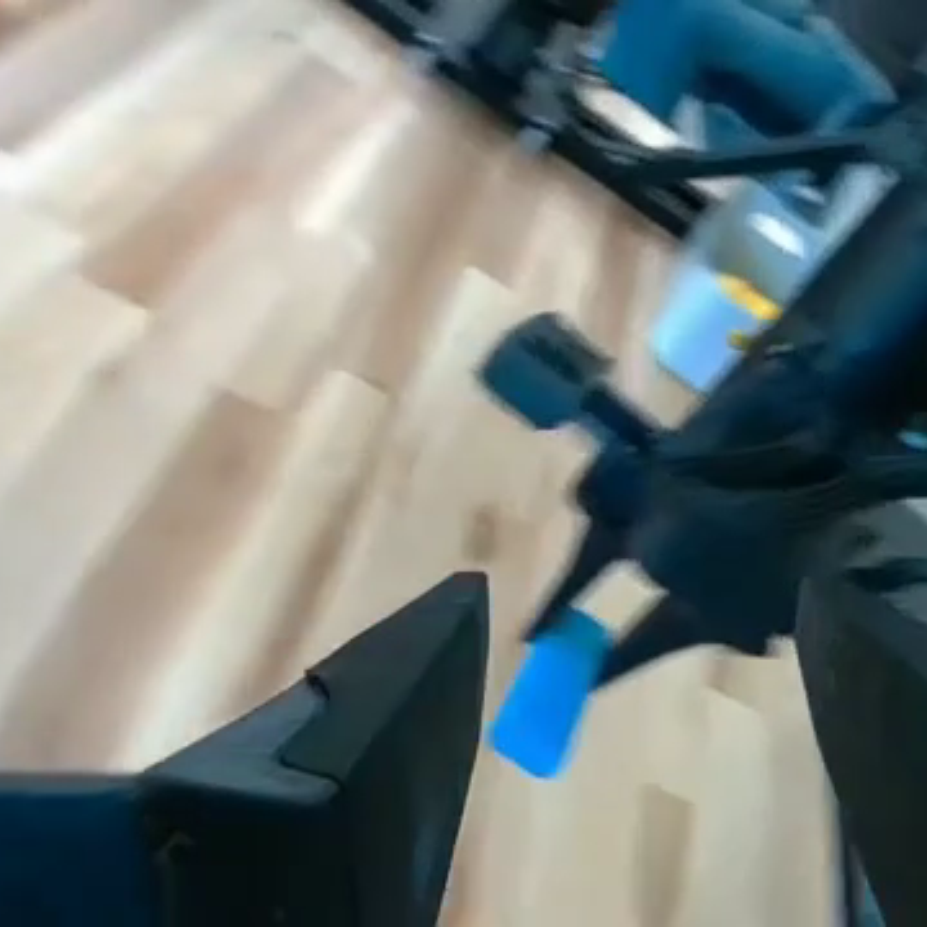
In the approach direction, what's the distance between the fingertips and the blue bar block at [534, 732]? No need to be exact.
16 centimeters
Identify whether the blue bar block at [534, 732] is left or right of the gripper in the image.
left
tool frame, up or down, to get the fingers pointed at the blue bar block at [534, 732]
down
